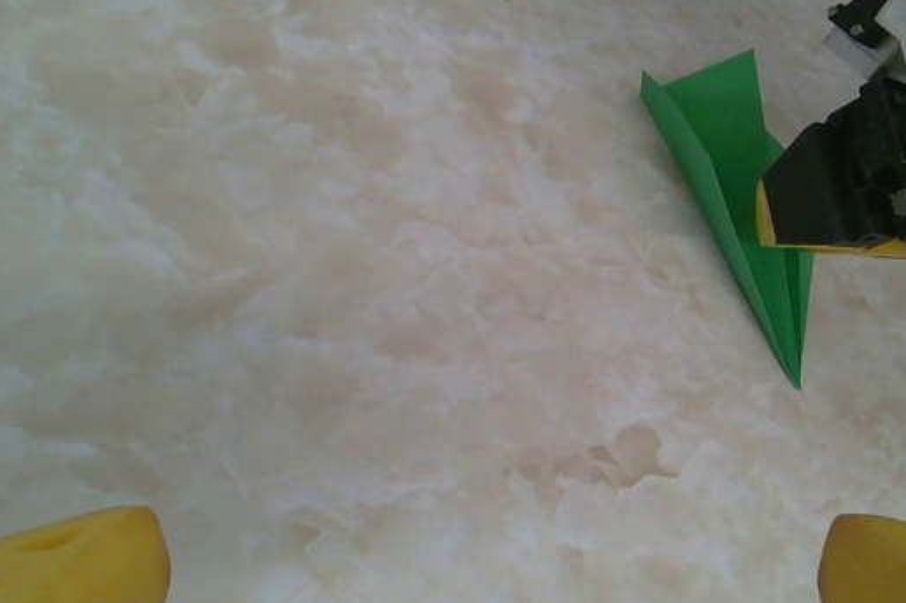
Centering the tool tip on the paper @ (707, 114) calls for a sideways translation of 5.2 in right.
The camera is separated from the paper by 16.6 in.
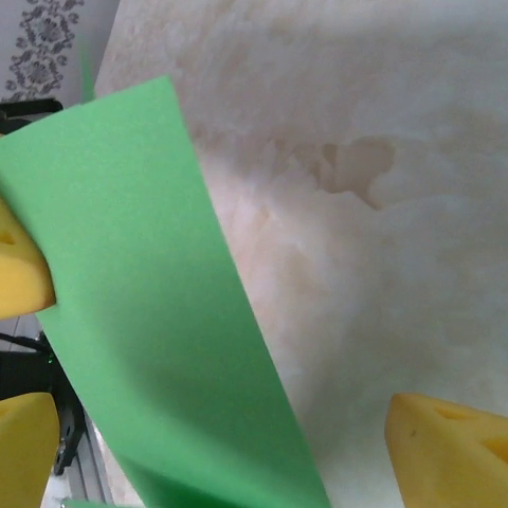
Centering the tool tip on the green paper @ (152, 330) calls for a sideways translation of 0.6 in left.
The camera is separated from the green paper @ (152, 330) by 3.3 in.
